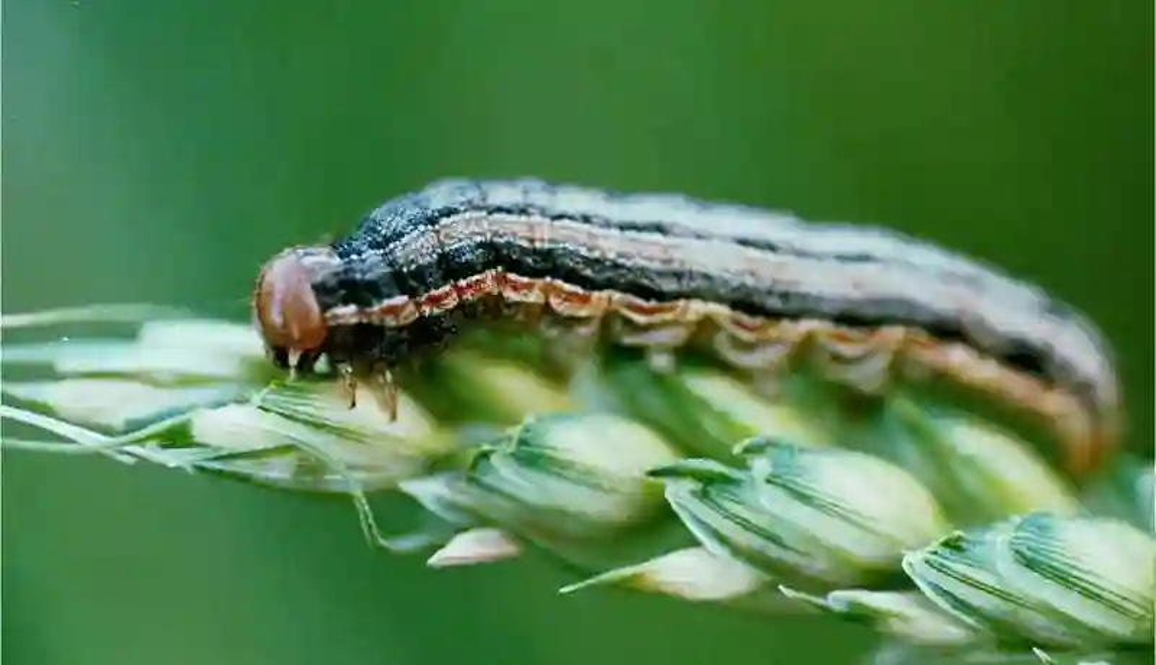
Give me the longest visible dimension of the caterpillar. Give it in inches.
End to end, the caterpillar spans about 1 in.

How far does the camera sit from the caterpillar (inches)?
The distance between the camera and the caterpillar comes out to 3 in.

